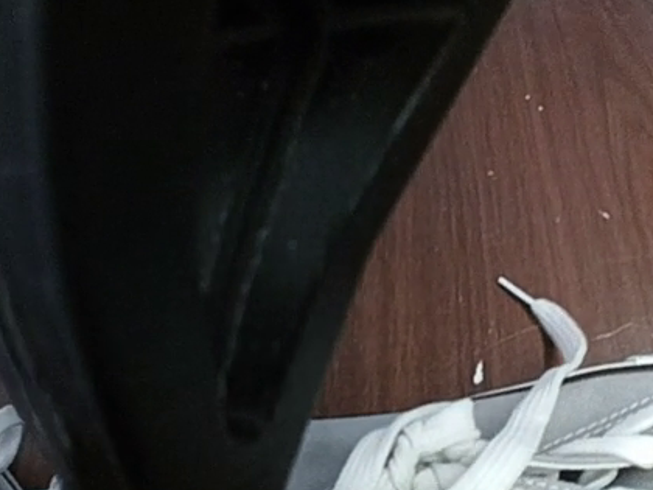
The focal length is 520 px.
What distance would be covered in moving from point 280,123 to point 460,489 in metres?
0.08

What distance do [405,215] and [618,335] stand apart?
10.9cm

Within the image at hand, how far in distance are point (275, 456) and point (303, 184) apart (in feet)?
0.09

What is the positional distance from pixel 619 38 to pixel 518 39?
0.07 metres

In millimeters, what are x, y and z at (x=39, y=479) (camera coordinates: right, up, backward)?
(-139, -108, -206)

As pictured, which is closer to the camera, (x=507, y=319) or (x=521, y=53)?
(x=507, y=319)

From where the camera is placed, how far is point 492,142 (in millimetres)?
253

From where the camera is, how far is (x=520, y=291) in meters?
0.20

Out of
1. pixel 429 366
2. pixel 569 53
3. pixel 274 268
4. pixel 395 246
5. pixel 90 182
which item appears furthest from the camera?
pixel 569 53

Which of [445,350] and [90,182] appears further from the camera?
[445,350]

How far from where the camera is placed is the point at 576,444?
0.383 feet

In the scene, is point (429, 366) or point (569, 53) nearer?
point (429, 366)

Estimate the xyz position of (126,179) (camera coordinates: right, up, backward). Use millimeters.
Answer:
(-11, 4, -27)

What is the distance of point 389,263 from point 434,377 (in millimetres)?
57

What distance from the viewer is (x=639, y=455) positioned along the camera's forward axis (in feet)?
0.35

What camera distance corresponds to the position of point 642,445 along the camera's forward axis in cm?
10.7

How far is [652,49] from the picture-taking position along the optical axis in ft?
0.88

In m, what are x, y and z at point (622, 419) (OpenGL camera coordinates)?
(0.085, -0.049, -0.127)

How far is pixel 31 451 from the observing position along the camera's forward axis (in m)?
0.22

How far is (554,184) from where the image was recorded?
0.23 meters

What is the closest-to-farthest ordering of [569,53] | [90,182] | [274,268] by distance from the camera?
1. [90,182]
2. [274,268]
3. [569,53]

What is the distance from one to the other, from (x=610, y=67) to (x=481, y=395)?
0.21 meters

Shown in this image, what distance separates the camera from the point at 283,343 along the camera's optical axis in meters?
0.05
